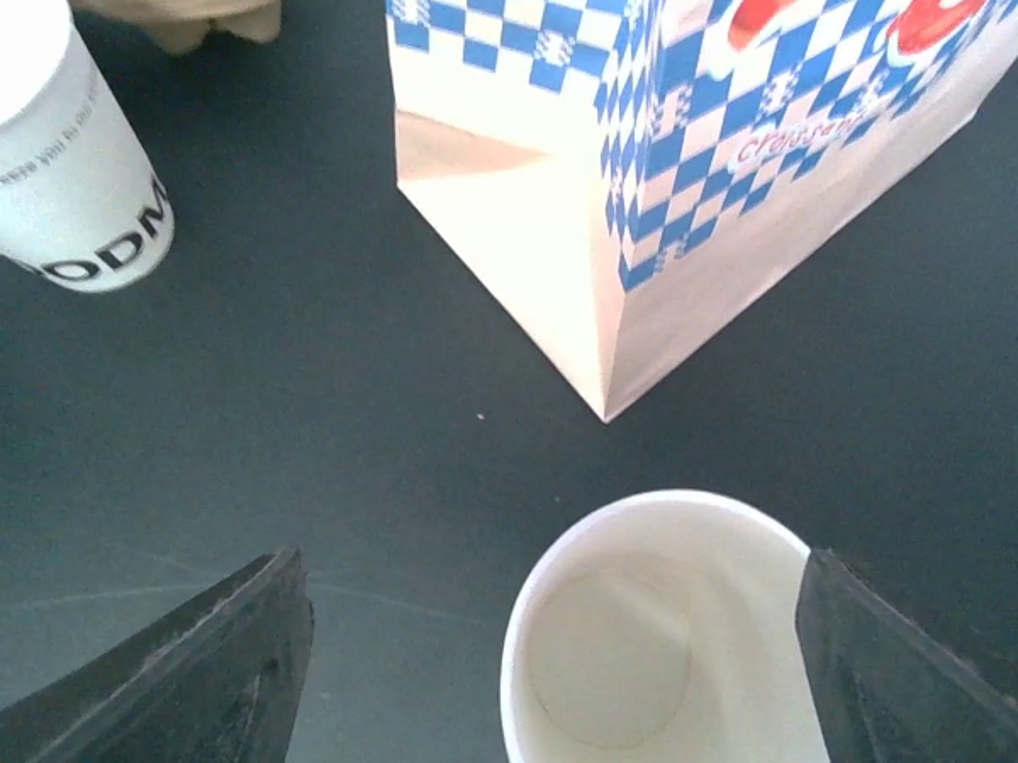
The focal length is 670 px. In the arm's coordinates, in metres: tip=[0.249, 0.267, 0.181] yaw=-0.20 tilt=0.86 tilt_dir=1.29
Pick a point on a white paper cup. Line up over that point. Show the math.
White paper cup: pixel (654, 645)
Where the gripper would land: (527, 607)
Offset right in the picture ≈ 0.055 m
Offset up in the picture ≈ -0.008 m
Picture right, in the arm's axes = (cos(yaw), sin(yaw)) = (cos(-0.20), sin(-0.20)) = (0.980, -0.199)
Picture up, in the arm's axes = (-sin(yaw), cos(yaw)) = (0.199, 0.980)
Move = offset right × picture right + offset up × picture up = 0.055 × (0.980, -0.199) + (-0.008) × (0.199, 0.980) = (0.052, -0.019) m
Target = tip + move = (0.249, 0.267) + (0.052, -0.019) = (0.301, 0.248) m
Distance to move = √(0.052² + (-0.019)²) = 0.055 m
Lined up before moving (within 0.02 m)? 0.055 ≥ 0.02, so no
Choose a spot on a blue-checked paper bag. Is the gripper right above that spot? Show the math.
Blue-checked paper bag: pixel (635, 221)
Where the gripper would land: (527, 607)
Offset right in the picture ≈ 0.024 m
Offset up in the picture ≈ 0.091 m
Picture right, in the arm's axes = (cos(yaw), sin(yaw)) = (cos(-0.20), sin(-0.20)) = (0.980, -0.199)
Picture up, in the arm's axes = (-sin(yaw), cos(yaw)) = (0.199, 0.980)
Move = offset right × picture right + offset up × picture up = 0.024 × (0.980, -0.199) + 0.091 × (0.199, 0.980) = (0.042, 0.084) m
Target = tip + move = (0.249, 0.267) + (0.042, 0.084) = (0.291, 0.351) m
Distance to move = √(0.042² + 0.084²) = 0.094 m
Lined up (within 0.02 m)? 0.094 ≥ 0.02, so no
